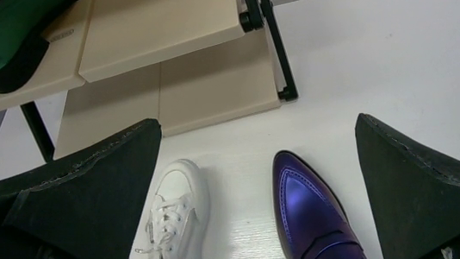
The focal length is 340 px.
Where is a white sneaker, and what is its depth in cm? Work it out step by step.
Pixel: (179, 211)
Endpoints: (149, 220), (206, 225)
Apparent size = sqrt((206 - 149)^2 + (225 - 220)^2) = 57 px
Actual size ≈ 8.4 cm
Depth = focal length * actual size / apparent size = 340 * 8.4 / 57 = 50.1 cm
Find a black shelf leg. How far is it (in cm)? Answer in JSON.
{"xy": [30, 111], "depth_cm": 65.2}
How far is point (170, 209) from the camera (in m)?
0.500
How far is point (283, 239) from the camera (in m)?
0.461
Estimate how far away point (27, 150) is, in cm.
71.7
